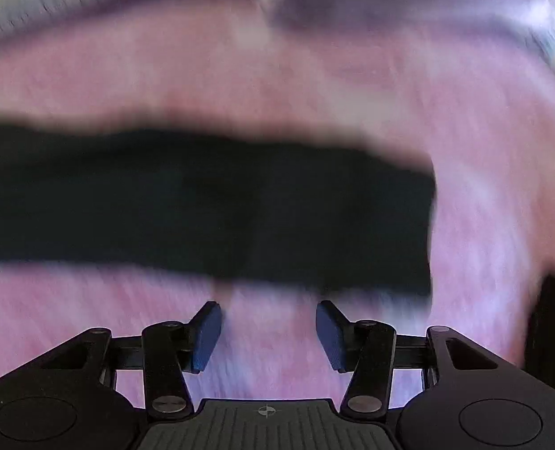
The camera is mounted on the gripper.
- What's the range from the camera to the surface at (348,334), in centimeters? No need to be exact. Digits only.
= 9
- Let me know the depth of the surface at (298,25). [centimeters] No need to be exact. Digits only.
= 30
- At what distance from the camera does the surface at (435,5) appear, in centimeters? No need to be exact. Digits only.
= 30
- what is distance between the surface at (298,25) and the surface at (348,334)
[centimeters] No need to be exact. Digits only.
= 31
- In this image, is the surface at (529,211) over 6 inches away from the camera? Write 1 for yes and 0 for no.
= 1
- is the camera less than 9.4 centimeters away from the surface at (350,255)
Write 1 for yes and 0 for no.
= 0
